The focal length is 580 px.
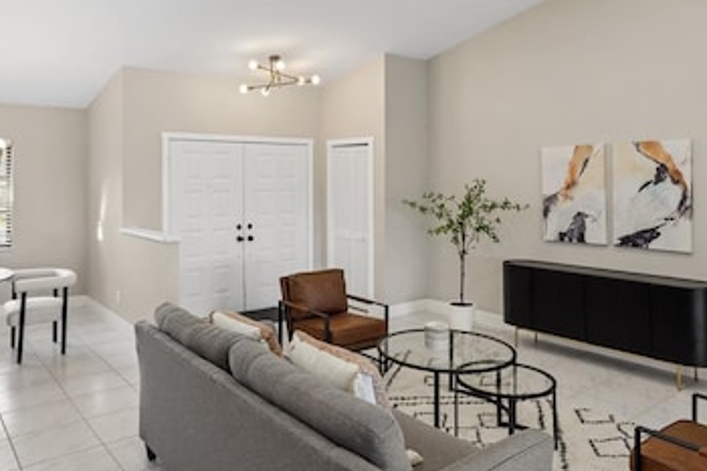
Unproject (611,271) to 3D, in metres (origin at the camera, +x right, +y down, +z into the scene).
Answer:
(2.17, 0.29, 5.06)

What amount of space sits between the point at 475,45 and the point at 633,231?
2.50m

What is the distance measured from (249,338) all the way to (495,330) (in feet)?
12.4

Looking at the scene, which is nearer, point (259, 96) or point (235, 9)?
point (235, 9)

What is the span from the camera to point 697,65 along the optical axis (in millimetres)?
4534

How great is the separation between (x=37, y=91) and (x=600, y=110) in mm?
5703

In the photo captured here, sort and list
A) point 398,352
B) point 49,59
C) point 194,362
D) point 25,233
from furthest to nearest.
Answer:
point 25,233, point 49,59, point 398,352, point 194,362

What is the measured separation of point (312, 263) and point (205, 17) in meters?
3.36

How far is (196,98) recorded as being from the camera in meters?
6.25

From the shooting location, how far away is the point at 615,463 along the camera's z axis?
3301 millimetres

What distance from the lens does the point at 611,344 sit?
4827 mm

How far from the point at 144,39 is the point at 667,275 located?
4.95 m

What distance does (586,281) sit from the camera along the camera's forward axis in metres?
4.95

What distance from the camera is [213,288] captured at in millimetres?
6500

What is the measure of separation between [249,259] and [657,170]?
425 centimetres

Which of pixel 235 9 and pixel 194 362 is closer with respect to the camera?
pixel 194 362

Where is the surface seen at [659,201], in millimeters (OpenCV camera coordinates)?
(2468, -297, 4817)

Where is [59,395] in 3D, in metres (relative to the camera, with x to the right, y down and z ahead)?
(-2.11, 1.13, 4.17)

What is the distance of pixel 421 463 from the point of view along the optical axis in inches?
90.9

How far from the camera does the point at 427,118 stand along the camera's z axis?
21.8 feet

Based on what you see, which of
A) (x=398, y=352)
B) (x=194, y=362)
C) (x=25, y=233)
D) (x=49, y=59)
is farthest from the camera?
(x=25, y=233)

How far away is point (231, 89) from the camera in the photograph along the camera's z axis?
6.51m
